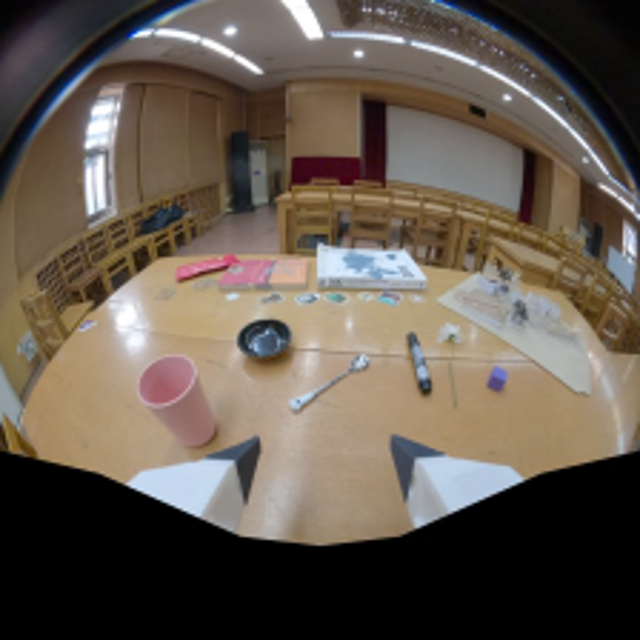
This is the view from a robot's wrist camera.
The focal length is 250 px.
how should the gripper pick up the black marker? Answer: pinch across the middle of its barrel
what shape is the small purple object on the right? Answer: It's roughly a cube.
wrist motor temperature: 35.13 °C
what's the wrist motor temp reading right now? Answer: The wrist motor is reading 35.13 °C.
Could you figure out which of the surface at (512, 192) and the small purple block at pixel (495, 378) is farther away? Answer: the surface at (512, 192)
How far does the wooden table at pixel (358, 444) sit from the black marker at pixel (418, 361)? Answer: 171 millimetres
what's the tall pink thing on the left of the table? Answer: a cup
